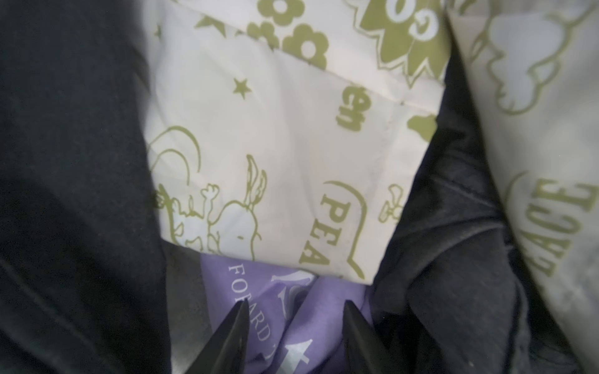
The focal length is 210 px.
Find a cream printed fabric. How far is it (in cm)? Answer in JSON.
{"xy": [275, 146], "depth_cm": 8.1}
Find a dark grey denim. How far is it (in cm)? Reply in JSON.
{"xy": [81, 194], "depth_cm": 8.9}
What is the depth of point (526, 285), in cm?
8.0
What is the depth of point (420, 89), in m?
0.075
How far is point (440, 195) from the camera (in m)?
0.091
